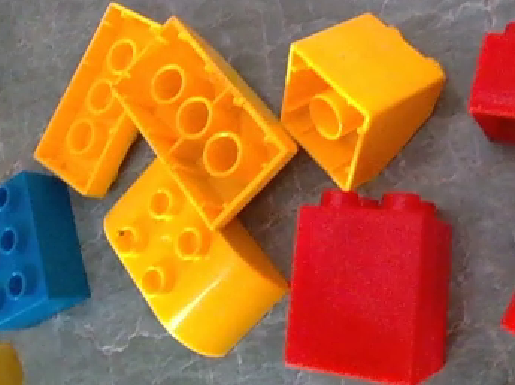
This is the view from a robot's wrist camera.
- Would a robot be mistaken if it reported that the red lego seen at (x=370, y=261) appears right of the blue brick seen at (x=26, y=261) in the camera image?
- No
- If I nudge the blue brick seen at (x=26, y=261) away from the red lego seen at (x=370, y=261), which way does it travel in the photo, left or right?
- Left
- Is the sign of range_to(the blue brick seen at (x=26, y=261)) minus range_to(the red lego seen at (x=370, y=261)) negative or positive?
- Positive
